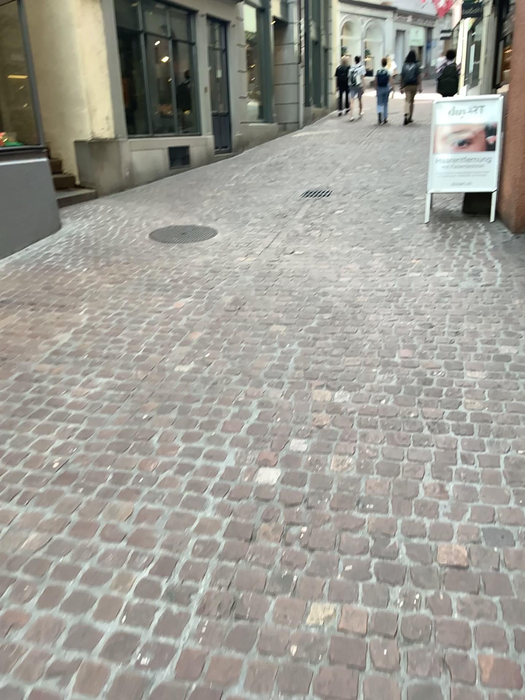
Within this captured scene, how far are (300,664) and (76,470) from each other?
1303mm

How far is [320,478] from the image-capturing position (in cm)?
232

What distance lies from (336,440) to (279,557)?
73 centimetres

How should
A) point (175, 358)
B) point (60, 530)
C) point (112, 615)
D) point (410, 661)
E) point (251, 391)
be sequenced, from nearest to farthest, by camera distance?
point (410, 661)
point (112, 615)
point (60, 530)
point (251, 391)
point (175, 358)

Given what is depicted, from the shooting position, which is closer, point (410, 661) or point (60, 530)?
point (410, 661)

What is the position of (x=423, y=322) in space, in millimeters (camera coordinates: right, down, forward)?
(1009, -122, 3621)

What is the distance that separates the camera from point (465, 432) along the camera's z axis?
8.30ft

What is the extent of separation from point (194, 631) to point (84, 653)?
312 millimetres

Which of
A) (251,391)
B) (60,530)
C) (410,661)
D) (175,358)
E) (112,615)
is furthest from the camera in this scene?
(175,358)

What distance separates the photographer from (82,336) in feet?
12.4

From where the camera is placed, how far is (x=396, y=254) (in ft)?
16.2

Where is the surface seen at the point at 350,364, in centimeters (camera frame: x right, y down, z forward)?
(49, 12, 320)

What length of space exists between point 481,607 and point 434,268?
10.6 ft

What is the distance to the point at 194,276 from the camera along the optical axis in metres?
4.75

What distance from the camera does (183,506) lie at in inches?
87.8

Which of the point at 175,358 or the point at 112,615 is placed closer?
the point at 112,615

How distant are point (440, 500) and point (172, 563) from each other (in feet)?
3.25

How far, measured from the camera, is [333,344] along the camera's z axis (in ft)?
11.3

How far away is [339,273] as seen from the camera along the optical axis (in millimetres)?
4621

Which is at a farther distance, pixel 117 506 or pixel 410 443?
pixel 410 443

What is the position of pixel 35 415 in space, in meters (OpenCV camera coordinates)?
(-1.13, 0.37, 2.91)

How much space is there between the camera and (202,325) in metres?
3.83

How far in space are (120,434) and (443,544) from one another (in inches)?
58.7
